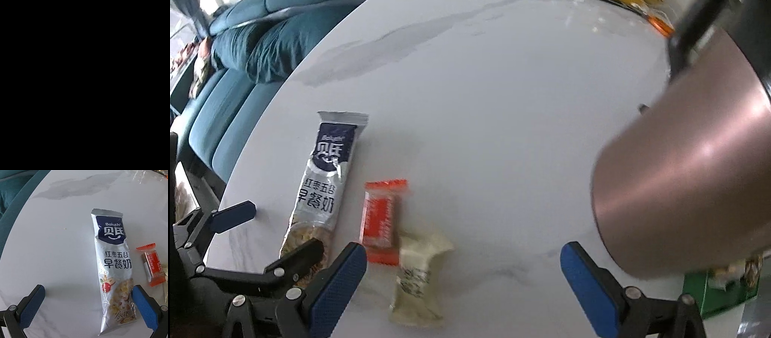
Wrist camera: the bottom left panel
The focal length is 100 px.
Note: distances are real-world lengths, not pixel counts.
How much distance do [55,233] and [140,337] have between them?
193mm

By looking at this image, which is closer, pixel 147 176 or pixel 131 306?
pixel 131 306

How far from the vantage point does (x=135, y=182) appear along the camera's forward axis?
0.738 feet

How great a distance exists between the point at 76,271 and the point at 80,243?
3.8 cm

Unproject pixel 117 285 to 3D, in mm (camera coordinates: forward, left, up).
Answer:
(102, -35, -33)

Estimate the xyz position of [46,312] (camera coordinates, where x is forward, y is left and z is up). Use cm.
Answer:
(10.2, 4.4, -6.8)

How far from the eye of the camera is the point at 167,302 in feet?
0.340

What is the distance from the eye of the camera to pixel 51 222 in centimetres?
14.6

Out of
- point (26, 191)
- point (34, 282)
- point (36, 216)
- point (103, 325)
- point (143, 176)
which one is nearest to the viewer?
point (103, 325)

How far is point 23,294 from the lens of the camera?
0.107m

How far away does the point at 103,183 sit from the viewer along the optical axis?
0.197 metres

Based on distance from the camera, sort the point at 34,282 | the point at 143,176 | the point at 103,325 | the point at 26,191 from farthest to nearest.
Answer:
the point at 26,191, the point at 143,176, the point at 34,282, the point at 103,325

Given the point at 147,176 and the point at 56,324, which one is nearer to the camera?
the point at 56,324

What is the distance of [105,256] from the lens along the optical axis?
4.45 inches

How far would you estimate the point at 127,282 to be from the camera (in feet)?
0.342

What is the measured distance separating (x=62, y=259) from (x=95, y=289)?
0.178 feet

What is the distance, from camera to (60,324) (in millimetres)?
98

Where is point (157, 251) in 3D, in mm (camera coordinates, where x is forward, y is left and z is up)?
(143, -122, 5)

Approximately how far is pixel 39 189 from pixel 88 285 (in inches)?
8.15

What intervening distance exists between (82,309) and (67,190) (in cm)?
20.3

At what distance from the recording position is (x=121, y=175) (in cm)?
22.9

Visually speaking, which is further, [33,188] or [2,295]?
[33,188]

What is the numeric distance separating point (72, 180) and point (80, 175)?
34 millimetres
